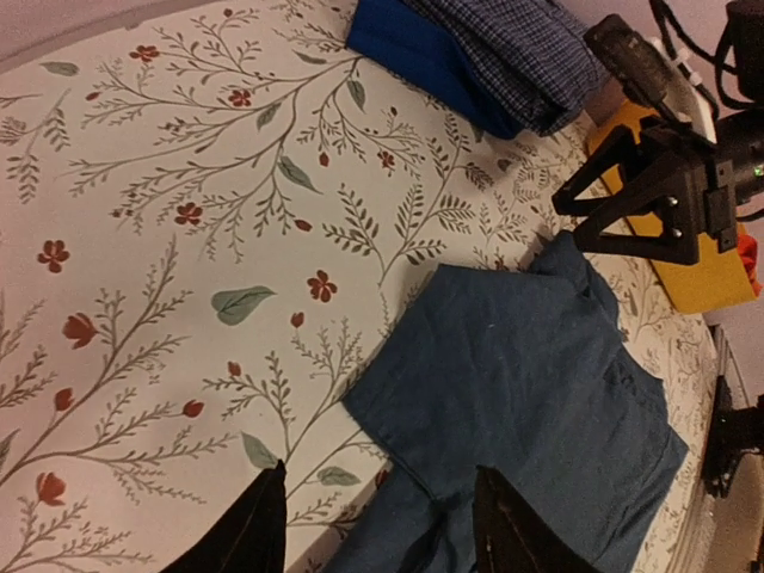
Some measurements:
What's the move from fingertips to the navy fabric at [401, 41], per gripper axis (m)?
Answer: Right 0.017m, up 0.137m, forward 0.276m.
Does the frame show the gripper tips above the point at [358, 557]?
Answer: Yes.
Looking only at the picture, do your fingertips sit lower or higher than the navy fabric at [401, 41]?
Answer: Lower.
